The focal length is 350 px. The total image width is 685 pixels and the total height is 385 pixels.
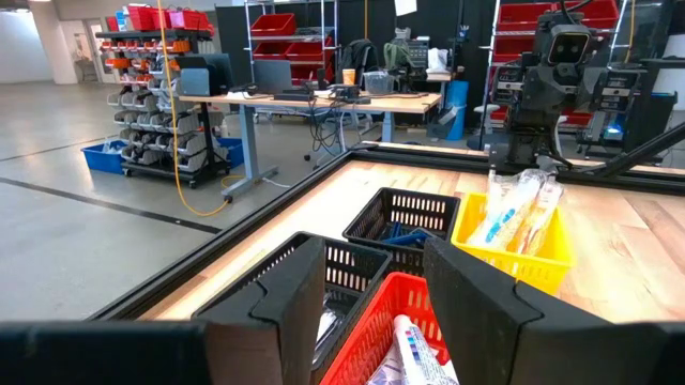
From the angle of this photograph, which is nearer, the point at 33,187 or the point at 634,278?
the point at 634,278

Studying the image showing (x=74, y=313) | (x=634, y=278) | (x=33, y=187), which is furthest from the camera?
(x=33, y=187)

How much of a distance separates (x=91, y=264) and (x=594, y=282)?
241.3 centimetres

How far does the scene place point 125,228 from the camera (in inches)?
95.02

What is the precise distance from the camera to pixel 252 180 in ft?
10.16

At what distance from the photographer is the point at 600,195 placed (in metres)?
0.61

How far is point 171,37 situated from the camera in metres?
2.56

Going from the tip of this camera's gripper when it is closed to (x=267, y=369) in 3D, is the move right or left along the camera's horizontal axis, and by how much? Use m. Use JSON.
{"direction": "left", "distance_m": 0.023}

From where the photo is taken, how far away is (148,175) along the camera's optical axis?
132.89 inches

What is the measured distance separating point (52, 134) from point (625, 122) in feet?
21.30

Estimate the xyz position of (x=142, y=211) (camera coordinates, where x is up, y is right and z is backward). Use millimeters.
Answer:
(-115, -1571, -2671)

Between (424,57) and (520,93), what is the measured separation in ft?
10.59

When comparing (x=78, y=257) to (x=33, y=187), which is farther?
(x=33, y=187)

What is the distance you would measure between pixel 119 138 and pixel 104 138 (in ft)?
2.87

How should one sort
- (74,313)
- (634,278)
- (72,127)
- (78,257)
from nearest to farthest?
(634,278) → (74,313) → (78,257) → (72,127)

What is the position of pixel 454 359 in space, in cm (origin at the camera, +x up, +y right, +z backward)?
(-4.0, 2.7, -8.5)

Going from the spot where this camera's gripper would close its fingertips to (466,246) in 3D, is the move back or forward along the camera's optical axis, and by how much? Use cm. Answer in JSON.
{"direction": "forward", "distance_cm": 23.5}

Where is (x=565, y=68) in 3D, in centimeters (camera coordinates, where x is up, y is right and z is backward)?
(18.7, 32.3, -50.4)

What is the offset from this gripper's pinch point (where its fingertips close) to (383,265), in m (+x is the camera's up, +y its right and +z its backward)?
(-0.047, 0.026, -0.219)

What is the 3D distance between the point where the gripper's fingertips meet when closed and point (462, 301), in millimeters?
35

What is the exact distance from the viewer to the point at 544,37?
21.21 inches

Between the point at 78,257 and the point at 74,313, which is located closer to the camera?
the point at 74,313

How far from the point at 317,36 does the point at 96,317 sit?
15.329 feet

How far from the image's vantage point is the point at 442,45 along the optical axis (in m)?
4.51

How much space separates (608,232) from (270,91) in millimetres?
2535

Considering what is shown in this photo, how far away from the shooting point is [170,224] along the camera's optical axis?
8.069 feet

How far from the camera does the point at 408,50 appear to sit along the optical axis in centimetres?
340.5
